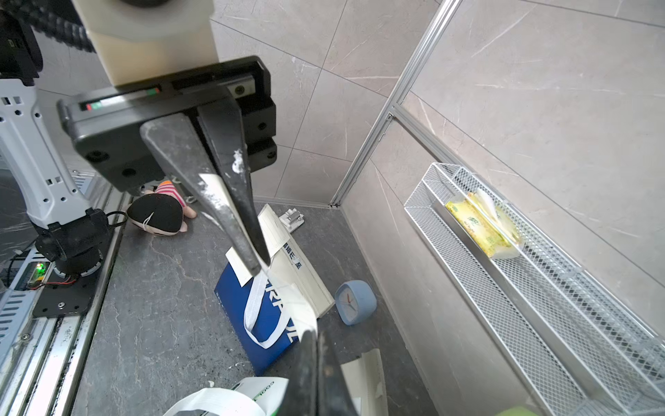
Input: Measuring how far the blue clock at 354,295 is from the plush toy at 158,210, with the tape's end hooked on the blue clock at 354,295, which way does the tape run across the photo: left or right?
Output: left
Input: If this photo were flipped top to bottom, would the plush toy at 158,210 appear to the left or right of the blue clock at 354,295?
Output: left
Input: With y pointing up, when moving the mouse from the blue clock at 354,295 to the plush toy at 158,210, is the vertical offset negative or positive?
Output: positive
